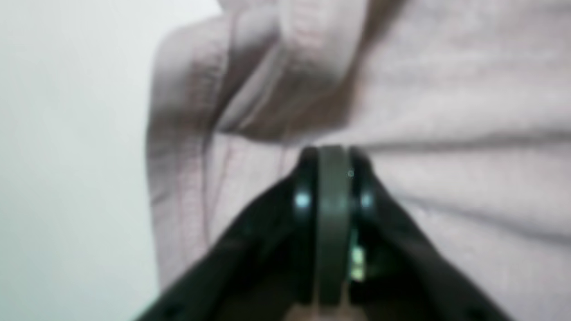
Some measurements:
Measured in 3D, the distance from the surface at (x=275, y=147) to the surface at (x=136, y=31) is 0.055 meters.
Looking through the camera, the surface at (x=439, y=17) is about 0.115 meters away.
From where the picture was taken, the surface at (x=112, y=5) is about 0.124 meters away.
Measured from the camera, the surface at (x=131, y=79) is 0.124 meters away.
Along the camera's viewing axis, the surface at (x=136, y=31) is 0.123 meters out.
